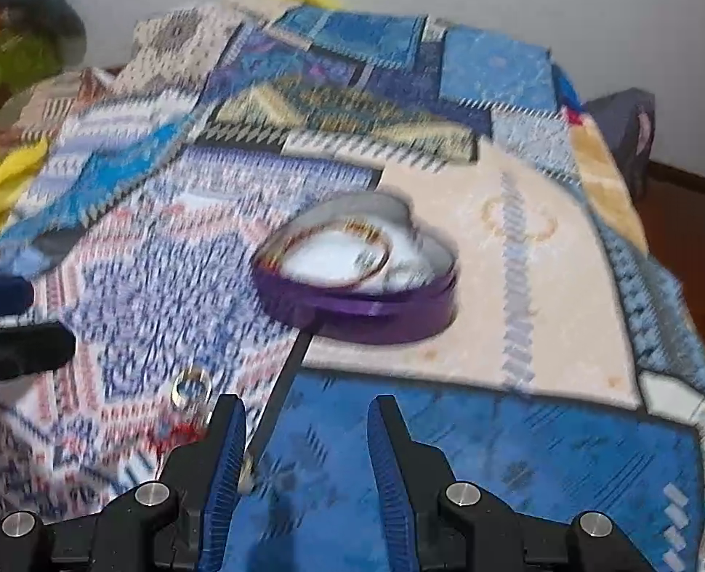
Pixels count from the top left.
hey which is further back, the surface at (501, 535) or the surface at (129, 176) The surface at (129, 176).
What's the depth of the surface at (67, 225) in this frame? About 26.2cm.
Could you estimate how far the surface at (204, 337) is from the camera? About 22.2cm.
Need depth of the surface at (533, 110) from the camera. About 62.0cm.
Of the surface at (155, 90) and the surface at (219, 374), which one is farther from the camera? The surface at (155, 90).
